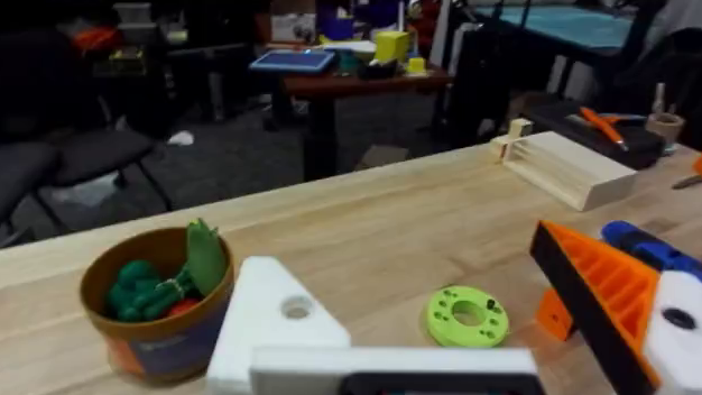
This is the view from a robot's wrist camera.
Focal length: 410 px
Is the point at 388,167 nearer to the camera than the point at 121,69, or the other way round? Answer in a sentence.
Checking the point at 121,69 against the point at 388,167, the one with less depth is the point at 388,167.

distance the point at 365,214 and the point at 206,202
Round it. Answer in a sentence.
The point at 365,214 and the point at 206,202 sit about 186 cm from each other.

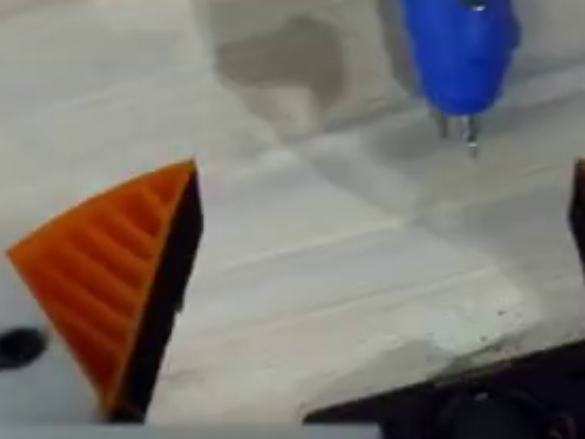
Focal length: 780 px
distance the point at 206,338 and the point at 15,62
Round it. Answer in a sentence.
The point at 206,338 and the point at 15,62 sit about 17 cm from each other.

